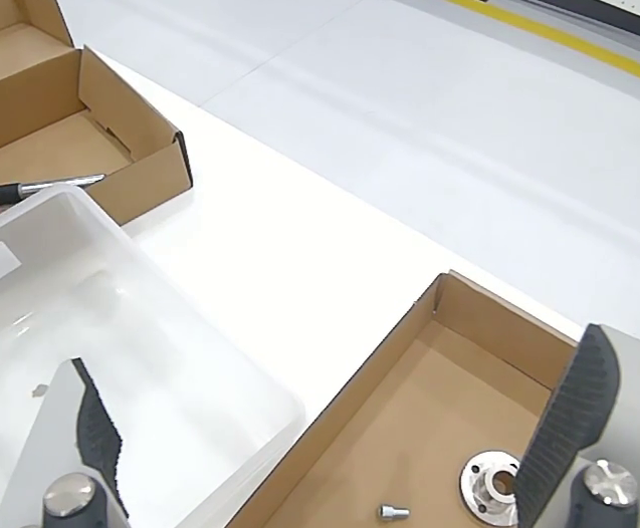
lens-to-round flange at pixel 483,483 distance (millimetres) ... 331
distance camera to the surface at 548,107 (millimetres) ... 1279
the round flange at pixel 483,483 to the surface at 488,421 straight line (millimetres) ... 49
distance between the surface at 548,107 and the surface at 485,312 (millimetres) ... 1130
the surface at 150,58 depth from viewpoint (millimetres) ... 1464
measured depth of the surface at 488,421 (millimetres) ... 362
